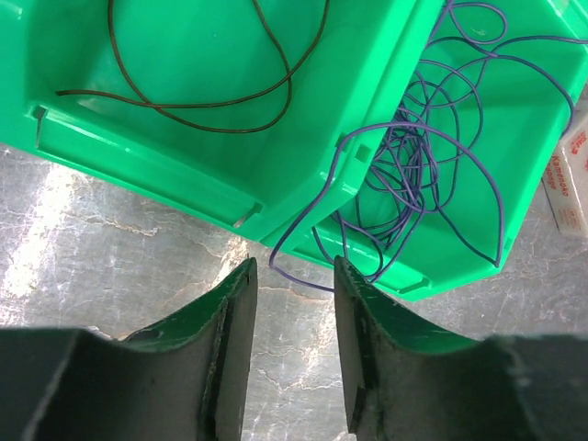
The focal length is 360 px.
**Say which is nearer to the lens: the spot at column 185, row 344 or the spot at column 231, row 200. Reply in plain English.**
Out of the spot at column 185, row 344 and the spot at column 231, row 200, closest to the camera is the spot at column 185, row 344.

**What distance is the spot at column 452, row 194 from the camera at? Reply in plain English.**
From the viewpoint of this photo, the spot at column 452, row 194 is 23.1 cm away.

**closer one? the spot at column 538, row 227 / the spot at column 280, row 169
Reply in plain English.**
Measured from the camera, the closer of the spot at column 538, row 227 and the spot at column 280, row 169 is the spot at column 280, row 169.

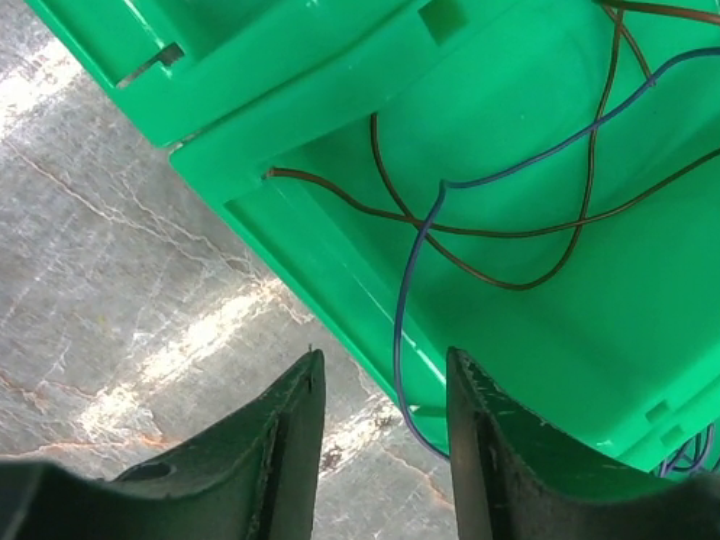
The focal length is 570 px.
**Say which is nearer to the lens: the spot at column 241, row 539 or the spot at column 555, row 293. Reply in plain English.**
Out of the spot at column 241, row 539 and the spot at column 555, row 293, closest to the camera is the spot at column 241, row 539.

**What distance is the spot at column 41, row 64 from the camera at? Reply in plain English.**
From the viewpoint of this photo, the spot at column 41, row 64 is 14.9 cm away.

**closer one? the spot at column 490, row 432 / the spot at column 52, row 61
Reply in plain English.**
Measured from the camera, the closer of the spot at column 490, row 432 and the spot at column 52, row 61 is the spot at column 490, row 432.

